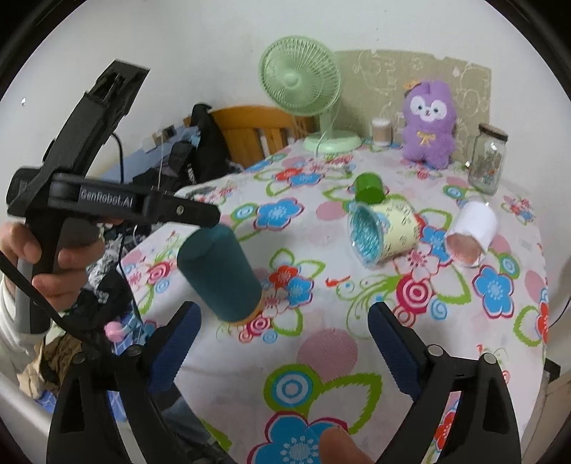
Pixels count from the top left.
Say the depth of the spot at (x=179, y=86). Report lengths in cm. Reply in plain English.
The depth of the spot at (x=179, y=86) is 102.4 centimetres.
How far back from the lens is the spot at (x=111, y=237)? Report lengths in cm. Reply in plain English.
The spot at (x=111, y=237) has a depth from the camera of 95.6 centimetres.
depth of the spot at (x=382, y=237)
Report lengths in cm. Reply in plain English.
The camera is separated from the spot at (x=382, y=237) by 22.0 centimetres.
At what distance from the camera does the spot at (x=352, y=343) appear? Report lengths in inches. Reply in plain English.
From where the picture was taken, the spot at (x=352, y=343) is about 7.7 inches away.
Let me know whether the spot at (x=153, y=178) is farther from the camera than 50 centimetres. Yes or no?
yes
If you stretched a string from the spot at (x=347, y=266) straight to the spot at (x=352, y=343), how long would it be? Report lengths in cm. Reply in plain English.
The distance separating the spot at (x=347, y=266) and the spot at (x=352, y=343) is roughly 10.1 centimetres.
